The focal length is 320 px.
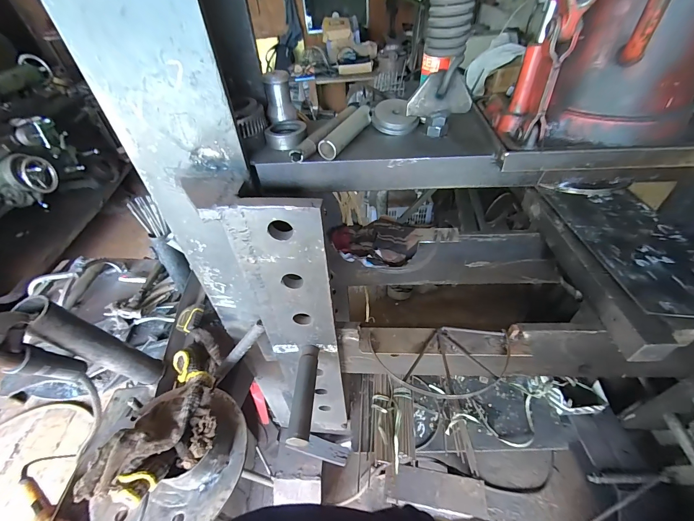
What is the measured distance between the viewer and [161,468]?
1.451ft

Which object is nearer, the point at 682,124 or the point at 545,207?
the point at 682,124

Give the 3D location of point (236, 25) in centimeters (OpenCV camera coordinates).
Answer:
(-15.0, -31.8, 42.8)

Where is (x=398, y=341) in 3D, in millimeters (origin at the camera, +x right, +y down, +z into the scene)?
(87, 137, 536)

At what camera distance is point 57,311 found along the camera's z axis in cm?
43.6

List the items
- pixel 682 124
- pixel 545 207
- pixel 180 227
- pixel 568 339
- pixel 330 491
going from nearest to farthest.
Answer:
pixel 682 124 → pixel 180 227 → pixel 568 339 → pixel 545 207 → pixel 330 491

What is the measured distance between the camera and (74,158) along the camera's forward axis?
6.872 feet

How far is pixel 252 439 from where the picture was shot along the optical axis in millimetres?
1280

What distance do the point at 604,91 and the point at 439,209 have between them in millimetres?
1685

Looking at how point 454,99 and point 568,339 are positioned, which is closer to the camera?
point 454,99

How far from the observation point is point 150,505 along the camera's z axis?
0.489 metres

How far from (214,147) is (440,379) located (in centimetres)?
96.0

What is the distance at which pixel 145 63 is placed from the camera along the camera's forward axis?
336mm

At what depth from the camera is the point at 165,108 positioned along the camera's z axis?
14.52 inches

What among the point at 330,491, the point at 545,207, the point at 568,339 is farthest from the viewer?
the point at 330,491

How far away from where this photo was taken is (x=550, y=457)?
119.6 cm

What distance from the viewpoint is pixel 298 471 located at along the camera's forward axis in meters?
1.028

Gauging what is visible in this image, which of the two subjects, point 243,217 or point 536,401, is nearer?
point 243,217

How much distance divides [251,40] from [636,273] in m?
0.719

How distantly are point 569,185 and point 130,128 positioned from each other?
0.566 meters

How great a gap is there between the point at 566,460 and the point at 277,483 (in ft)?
3.481

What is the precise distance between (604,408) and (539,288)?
685 millimetres

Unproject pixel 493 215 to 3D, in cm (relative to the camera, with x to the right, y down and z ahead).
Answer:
(78.6, -24.3, 169.7)
